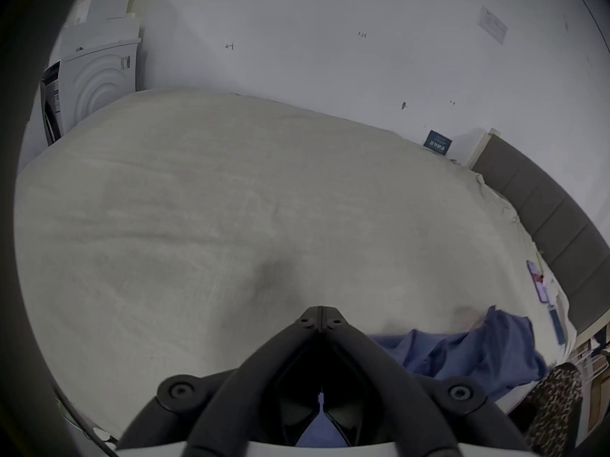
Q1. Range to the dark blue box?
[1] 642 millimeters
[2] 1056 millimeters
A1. 2

